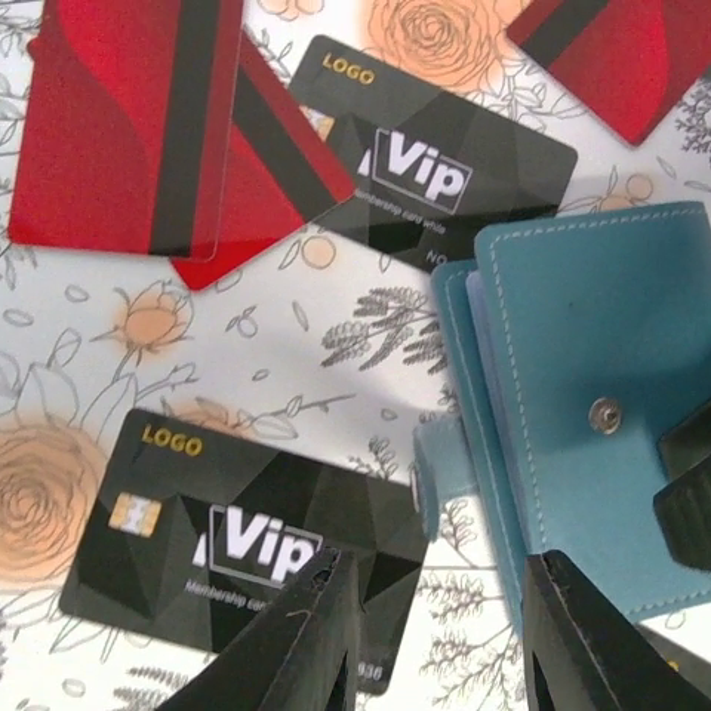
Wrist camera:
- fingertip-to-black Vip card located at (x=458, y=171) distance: 12.6 cm
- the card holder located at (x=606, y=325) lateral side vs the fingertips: right
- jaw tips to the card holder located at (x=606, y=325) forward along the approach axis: 8.0 cm
